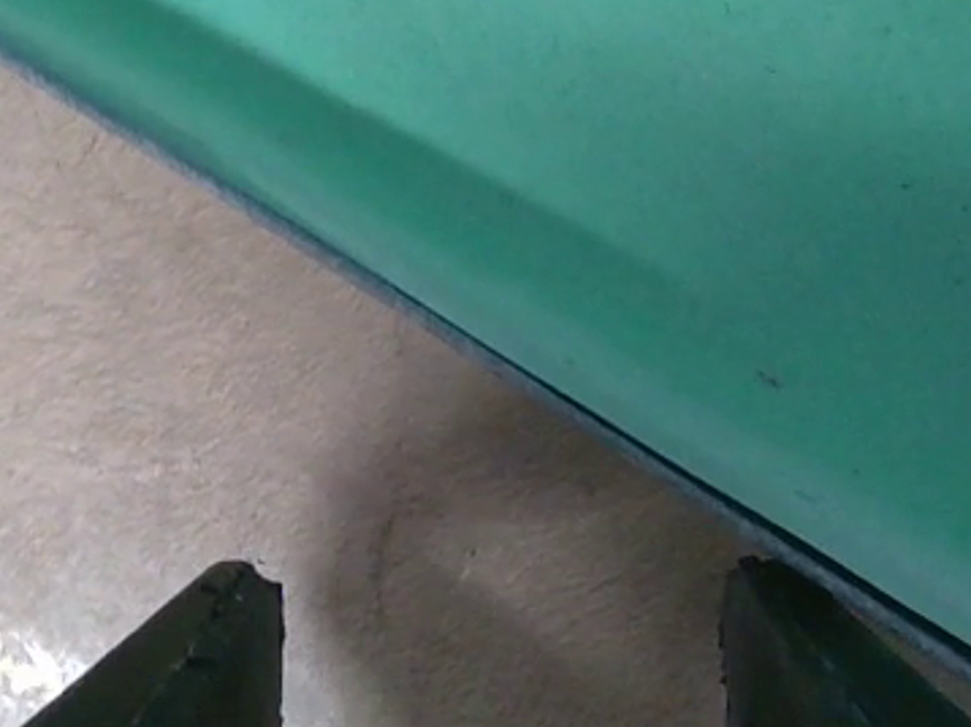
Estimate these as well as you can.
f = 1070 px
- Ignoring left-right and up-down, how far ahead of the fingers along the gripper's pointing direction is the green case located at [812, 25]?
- About 2.6 cm along the axis.
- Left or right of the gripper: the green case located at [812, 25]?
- Right, that's it.
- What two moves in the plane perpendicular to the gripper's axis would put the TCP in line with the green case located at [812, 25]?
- The gripper should go 2.8 cm to the right and 4.8 cm up.
